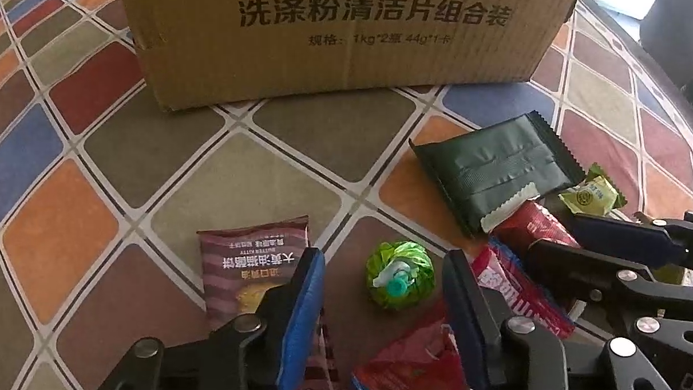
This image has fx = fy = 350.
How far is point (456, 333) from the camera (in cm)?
9.1
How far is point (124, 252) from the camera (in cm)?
11.7
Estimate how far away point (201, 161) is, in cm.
15.0
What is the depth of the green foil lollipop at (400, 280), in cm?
12.2
